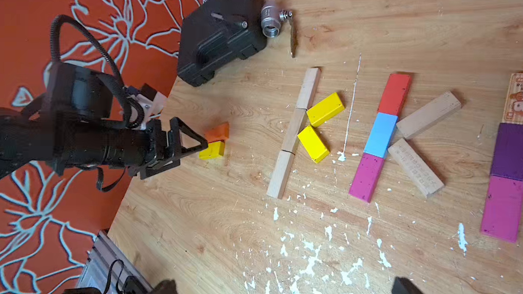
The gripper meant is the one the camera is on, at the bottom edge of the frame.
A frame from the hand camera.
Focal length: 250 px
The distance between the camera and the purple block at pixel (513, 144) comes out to 28.0 centimetres.
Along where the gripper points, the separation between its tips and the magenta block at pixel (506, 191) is 16.2 centimetres.
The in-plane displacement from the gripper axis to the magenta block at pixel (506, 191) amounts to 23.6 centimetres right and 7.0 centimetres down.
